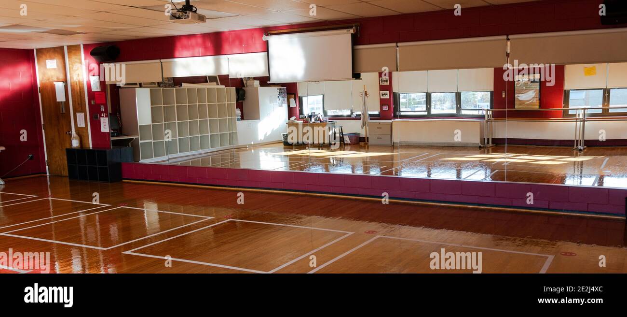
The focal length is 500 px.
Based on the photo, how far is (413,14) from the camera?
27.4 feet

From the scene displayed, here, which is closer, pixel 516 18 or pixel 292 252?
pixel 292 252

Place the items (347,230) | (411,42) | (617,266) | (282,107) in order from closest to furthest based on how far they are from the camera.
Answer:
(617,266) → (347,230) → (411,42) → (282,107)

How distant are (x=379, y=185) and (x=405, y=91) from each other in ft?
6.82

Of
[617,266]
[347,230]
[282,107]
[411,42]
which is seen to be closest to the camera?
[617,266]

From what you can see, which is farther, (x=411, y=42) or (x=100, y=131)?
(x=100, y=131)

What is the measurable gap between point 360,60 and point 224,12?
2491mm

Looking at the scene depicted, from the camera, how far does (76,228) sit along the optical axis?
724cm

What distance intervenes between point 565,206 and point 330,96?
4428 mm

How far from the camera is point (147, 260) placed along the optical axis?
5641mm

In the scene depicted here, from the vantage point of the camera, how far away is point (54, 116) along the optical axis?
12586 millimetres

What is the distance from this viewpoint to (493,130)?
8.25 metres

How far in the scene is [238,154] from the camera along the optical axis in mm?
10602

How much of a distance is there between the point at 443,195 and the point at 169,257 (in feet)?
14.3

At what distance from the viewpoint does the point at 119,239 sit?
6578 millimetres

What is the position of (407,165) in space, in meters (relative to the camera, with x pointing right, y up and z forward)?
(1.65, -0.11, 8.74)

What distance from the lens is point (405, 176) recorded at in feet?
27.4

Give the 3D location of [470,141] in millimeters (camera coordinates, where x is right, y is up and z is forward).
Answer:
(2765, 294, 8852)

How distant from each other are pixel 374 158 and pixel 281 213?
2334mm

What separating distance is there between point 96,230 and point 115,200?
234 cm

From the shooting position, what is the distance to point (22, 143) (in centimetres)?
1262

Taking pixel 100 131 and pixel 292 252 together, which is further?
pixel 100 131

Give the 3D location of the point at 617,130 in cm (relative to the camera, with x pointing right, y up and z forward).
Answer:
(439, 41, 724)
